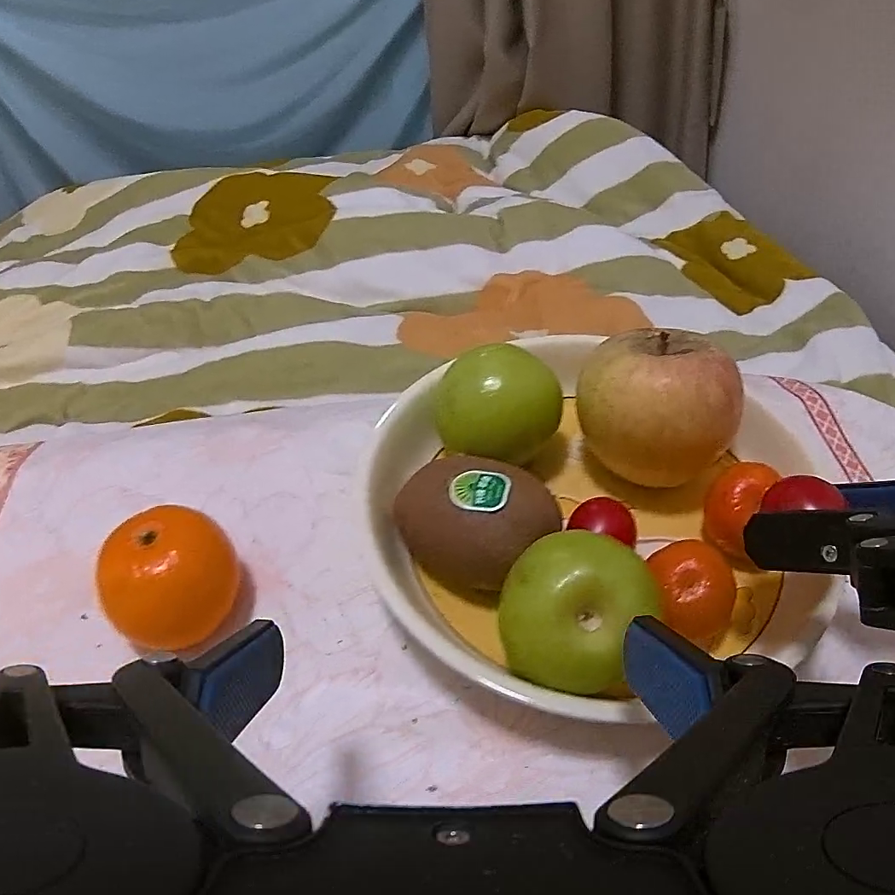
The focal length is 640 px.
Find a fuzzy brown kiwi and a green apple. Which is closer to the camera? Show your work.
Fuzzy brown kiwi: at (477, 520), depth: about 22.1 cm
Green apple: at (575, 613), depth: about 18.3 cm
Comparison: 18.3 < 22.1
Closer: green apple
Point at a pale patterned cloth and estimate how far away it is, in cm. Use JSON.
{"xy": [310, 490], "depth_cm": 28.9}
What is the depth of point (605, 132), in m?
0.948
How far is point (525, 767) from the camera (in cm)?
20.0
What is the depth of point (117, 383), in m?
0.664
